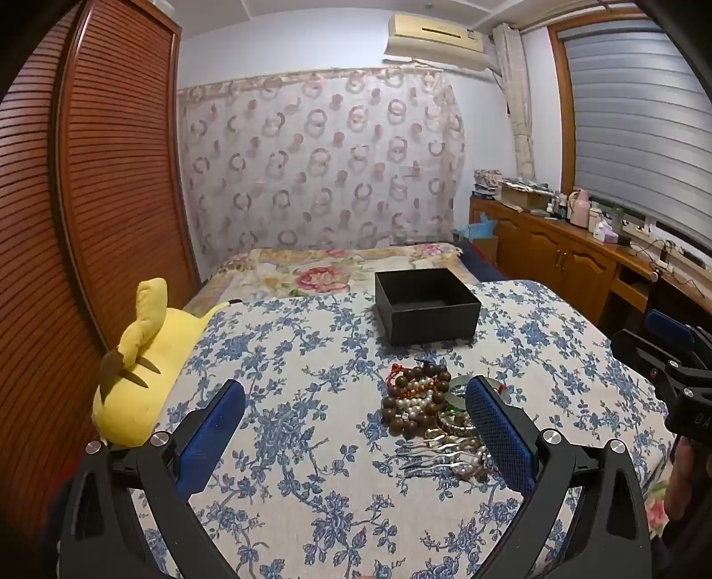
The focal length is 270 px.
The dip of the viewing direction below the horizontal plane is 27°.
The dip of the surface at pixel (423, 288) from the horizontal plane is 81°.
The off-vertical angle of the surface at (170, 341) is 54°.
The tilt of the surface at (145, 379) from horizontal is 36°.
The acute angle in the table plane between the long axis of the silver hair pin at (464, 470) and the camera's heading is 78°.
